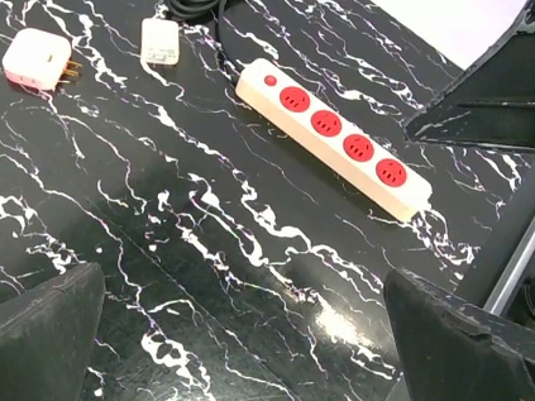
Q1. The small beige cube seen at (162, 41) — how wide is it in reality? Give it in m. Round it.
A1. 0.04 m

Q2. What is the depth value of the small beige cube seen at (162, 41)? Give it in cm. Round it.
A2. 56 cm

